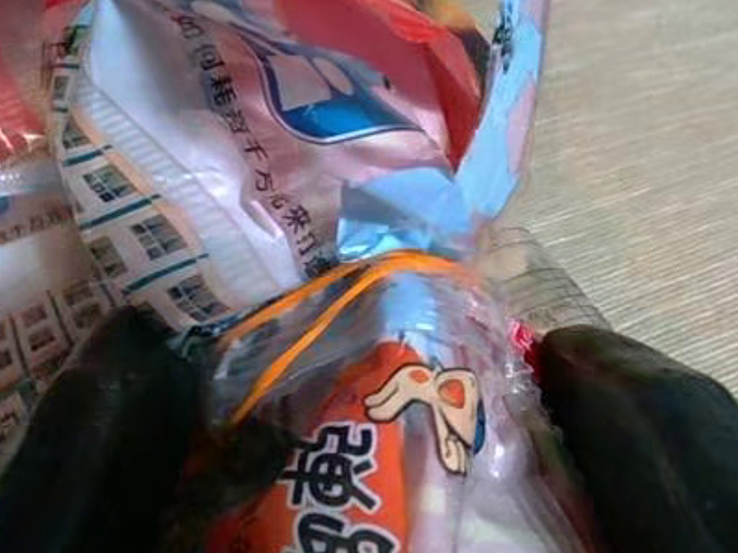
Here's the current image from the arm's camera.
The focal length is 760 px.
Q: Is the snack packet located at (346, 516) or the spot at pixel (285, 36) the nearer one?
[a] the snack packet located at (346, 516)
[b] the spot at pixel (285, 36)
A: a
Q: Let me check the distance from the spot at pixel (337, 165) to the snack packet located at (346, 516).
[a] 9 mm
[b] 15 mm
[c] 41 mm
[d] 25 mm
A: c
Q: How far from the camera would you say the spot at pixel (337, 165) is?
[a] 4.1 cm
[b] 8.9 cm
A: b
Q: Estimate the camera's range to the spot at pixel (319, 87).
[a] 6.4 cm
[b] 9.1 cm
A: b
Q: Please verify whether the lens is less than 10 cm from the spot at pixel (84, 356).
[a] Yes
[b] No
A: a
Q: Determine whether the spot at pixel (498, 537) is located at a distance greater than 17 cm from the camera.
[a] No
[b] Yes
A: a
